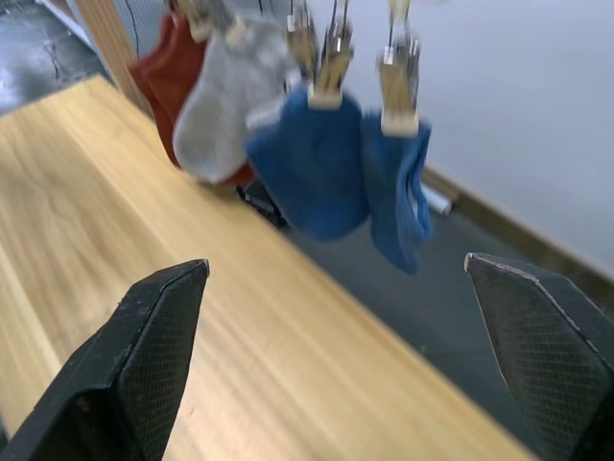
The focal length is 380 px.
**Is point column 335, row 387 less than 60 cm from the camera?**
Yes.

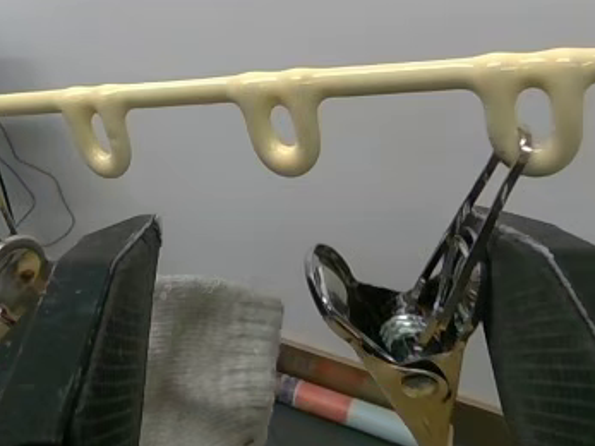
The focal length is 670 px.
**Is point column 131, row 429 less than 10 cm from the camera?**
Yes.

